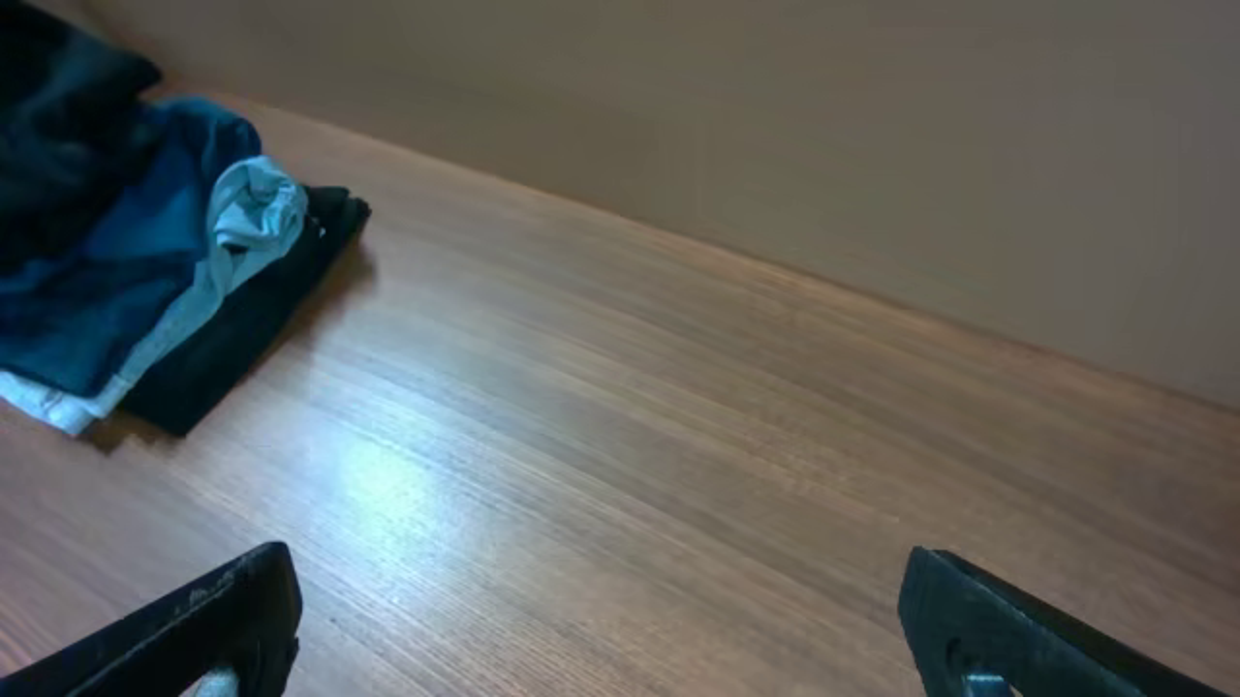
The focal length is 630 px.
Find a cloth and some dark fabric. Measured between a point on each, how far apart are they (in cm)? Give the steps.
Cloth: pixel (84, 303), depth ≈ 46.4 cm
Dark fabric: pixel (190, 378), depth ≈ 50.3 cm
Difference in the image plane ≈ 7.9 cm
Depth difference = 50.3 - 46.4 = 3.9 cm
Straight-line distance = √(difference in the image plane² + depth difference²) = √(7.9² + 3.9²) = 8.8 cm
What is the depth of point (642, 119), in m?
0.464
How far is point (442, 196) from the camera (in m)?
0.619
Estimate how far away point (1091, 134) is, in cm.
31.6
